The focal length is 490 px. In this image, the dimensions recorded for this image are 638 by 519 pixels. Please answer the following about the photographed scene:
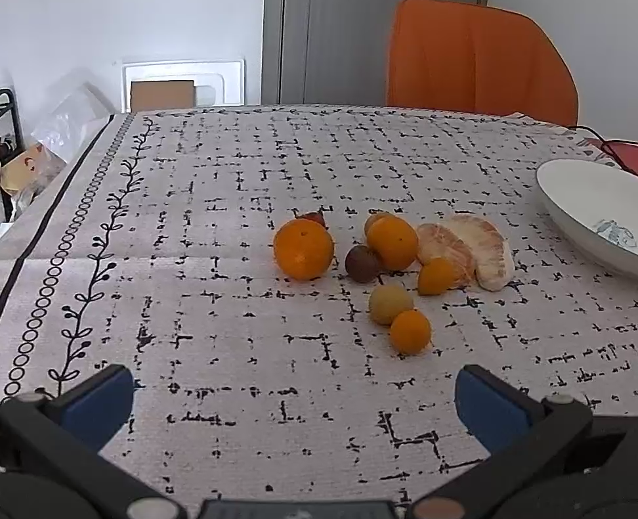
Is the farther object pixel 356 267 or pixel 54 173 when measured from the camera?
pixel 54 173

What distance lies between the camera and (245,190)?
0.431 m

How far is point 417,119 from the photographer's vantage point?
648 millimetres

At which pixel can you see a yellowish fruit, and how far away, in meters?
(389,304), 0.298 meters

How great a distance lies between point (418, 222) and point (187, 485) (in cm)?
29.4

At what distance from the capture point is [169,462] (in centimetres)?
21.0

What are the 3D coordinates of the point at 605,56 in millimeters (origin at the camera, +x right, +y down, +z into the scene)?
(823, -570, 1131)

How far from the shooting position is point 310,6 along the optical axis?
64.42 inches

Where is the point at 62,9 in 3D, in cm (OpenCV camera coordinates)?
(-94.6, -92.9, 145.7)

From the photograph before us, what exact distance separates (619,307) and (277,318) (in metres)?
0.270

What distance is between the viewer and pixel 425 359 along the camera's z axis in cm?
28.4

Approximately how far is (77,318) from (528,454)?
0.283m

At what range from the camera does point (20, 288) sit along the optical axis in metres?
0.298

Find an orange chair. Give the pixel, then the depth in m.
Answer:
(480, 71), 0.944 m

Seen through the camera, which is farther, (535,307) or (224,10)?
(224,10)

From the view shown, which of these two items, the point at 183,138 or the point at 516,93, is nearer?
the point at 183,138

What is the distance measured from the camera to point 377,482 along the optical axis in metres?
0.214

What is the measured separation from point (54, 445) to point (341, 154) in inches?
18.63

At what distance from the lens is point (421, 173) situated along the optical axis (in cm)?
48.5
